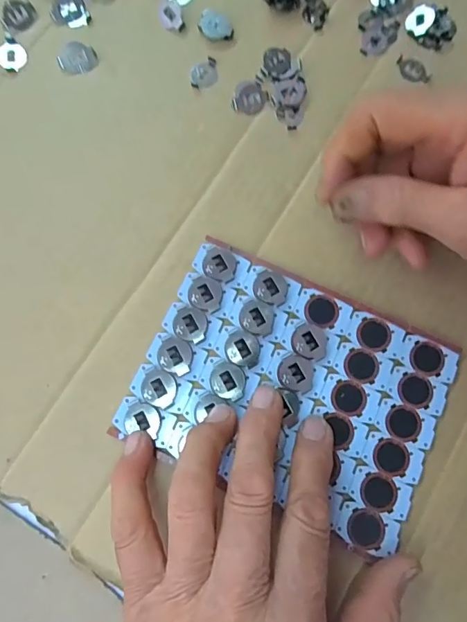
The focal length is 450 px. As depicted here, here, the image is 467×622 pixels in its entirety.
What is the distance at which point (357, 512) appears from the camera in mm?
217

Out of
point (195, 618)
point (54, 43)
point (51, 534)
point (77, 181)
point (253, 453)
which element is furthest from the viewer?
point (54, 43)

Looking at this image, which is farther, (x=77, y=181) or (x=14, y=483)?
(x=77, y=181)

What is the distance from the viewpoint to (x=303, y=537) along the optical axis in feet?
0.585

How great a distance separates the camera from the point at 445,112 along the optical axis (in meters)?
0.180

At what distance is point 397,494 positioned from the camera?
0.723 feet

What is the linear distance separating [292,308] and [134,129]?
0.141 meters

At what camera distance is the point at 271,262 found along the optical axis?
0.807 feet

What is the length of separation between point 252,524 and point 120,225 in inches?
6.57

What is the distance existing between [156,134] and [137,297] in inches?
3.92

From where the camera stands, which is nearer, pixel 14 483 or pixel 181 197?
pixel 14 483

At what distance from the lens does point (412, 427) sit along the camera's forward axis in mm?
227

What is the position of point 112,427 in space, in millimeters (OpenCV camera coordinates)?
(-60, 58, 223)

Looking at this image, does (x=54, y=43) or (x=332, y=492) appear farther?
(x=54, y=43)

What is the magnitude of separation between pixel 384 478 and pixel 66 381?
0.167 meters

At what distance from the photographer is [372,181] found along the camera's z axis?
0.209 meters

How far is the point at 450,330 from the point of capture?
0.244 m

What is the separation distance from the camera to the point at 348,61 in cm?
28.1

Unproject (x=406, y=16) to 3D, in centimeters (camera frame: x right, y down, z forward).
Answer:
(11.1, -18.9, 28.7)

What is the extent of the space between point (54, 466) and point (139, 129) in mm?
192

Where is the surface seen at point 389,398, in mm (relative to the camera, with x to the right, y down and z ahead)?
(80, 45, 230)

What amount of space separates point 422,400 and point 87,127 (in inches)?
9.46

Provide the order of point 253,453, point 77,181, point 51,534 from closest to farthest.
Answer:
point 253,453, point 51,534, point 77,181
